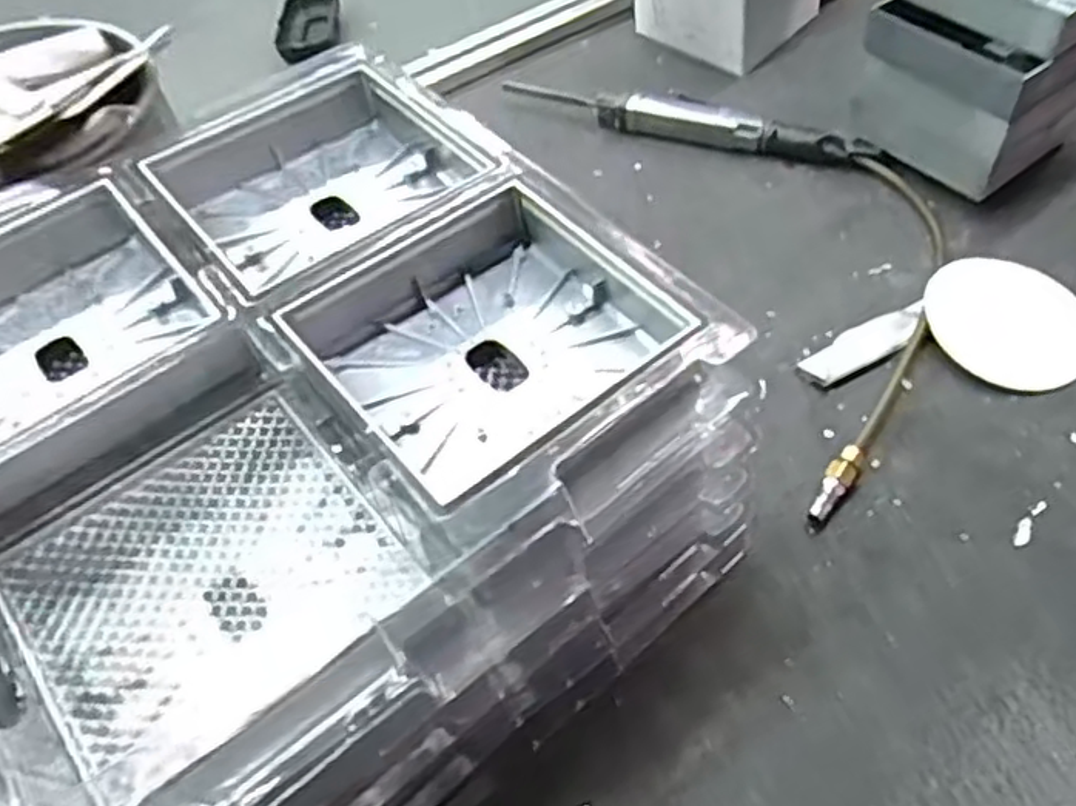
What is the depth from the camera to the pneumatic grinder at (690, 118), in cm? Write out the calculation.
Opposite edges: (503, 88), (880, 155)
True span across the line of sight: about 32.8 cm
Span in pixels = sqrt((880 - 503)^2 + (155 - 88)^2) = 383 px
Focal length: about 880 px
Distance = focal length * true span / span in pixels = 880 * 32.8 / 383 = 75.4 cm
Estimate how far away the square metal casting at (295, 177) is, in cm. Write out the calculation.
Opposite edges: (202, 245), (443, 107)
True span across the line of sight: about 14.8 cm
Span in pixels = sqrt((443 - 202)^2 + (245 - 107)^2) = 278 px
Distance = focal length * true span / span in pixels = 880 * 14.8 / 278 = 46.8 cm
